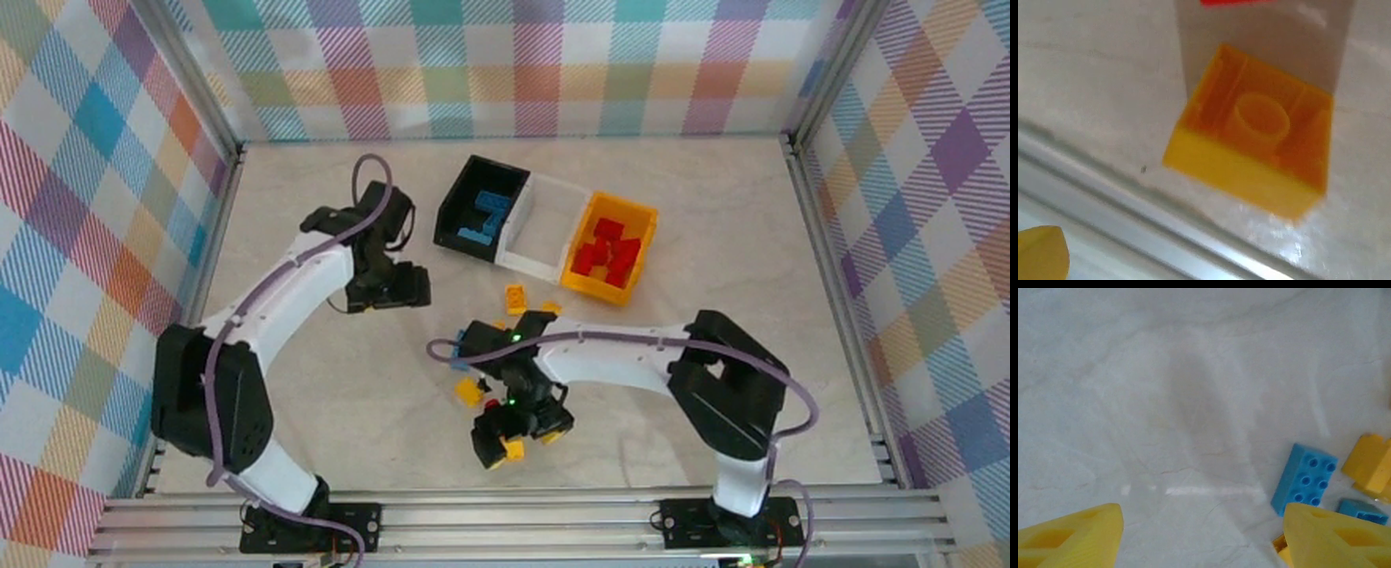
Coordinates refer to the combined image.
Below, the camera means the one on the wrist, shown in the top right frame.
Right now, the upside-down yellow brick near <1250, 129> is 3.2 centimeters from the gripper tips.
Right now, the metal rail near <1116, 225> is 9.1 centimeters from the gripper tips.
